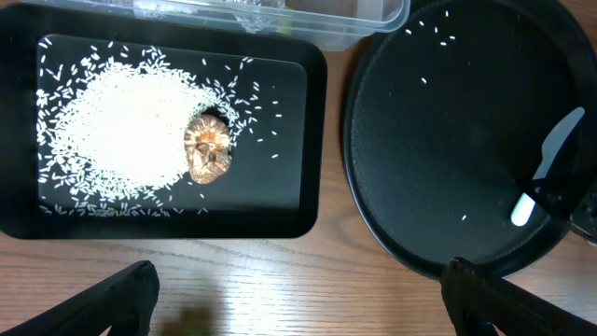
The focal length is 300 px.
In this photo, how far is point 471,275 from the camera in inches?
3.19

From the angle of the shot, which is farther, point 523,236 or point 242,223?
point 523,236

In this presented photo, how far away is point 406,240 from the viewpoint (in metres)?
0.364

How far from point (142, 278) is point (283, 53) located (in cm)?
26.1

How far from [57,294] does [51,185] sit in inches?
4.18

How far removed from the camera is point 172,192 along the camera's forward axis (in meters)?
0.301

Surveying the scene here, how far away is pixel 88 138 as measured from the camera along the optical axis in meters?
0.280

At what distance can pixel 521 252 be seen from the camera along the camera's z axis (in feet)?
1.299

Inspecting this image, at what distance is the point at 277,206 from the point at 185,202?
94 mm

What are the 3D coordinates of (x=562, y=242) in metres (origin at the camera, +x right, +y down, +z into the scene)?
(0.365, 0.103, 0.418)

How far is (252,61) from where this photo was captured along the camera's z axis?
0.305 m

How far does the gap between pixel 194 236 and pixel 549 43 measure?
19.02 inches

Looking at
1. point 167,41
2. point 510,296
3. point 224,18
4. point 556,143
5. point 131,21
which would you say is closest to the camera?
point 510,296

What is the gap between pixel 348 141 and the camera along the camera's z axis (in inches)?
13.10

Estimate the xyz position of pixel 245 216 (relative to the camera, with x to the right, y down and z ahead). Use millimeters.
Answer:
(-59, 51, 321)

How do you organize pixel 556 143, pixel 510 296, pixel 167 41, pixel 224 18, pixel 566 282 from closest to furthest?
pixel 510 296, pixel 224 18, pixel 167 41, pixel 556 143, pixel 566 282

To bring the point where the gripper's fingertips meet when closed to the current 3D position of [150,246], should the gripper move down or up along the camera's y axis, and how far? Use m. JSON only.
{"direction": "down", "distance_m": 0.045}

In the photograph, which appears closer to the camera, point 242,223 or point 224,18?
point 224,18

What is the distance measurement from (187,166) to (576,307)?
1.850ft

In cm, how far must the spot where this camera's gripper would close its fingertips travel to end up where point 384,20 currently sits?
22.2

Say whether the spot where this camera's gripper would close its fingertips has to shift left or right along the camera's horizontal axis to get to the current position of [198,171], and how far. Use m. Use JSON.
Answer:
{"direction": "left", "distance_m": 0.095}

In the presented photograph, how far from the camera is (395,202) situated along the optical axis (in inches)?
14.00

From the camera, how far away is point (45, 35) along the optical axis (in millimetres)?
264

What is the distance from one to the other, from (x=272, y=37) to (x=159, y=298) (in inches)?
11.12

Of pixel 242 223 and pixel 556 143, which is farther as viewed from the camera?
pixel 556 143

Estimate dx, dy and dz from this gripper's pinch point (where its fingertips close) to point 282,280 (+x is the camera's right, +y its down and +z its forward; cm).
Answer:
(-2.0, 9.1, 24.1)

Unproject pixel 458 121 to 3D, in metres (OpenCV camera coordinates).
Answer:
(0.190, -0.056, 0.364)
